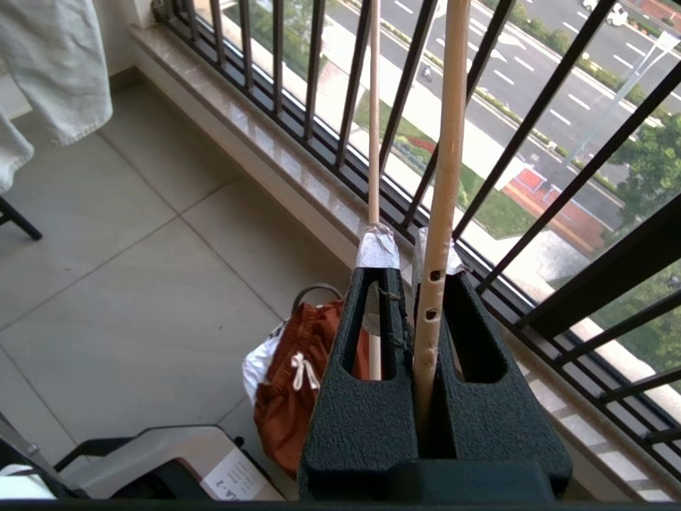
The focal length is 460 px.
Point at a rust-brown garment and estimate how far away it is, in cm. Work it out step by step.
Pixel: (283, 410)
Edge pixels: (270, 457), (312, 305)
Size in pixels = sqrt((312 - 270)^2 + (457 - 305)^2) = 158 px
Real size: about 30.9 cm
Distance = focal length * real size / size in pixels = 460 * 30.9 / 158 = 90.0 cm
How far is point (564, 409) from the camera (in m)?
1.059
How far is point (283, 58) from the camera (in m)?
1.183
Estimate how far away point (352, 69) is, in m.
0.981
